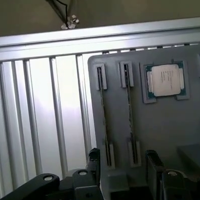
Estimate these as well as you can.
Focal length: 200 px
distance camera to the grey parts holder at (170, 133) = 288 millimetres
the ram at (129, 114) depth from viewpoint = 284 millimetres
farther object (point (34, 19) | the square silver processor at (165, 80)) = point (34, 19)
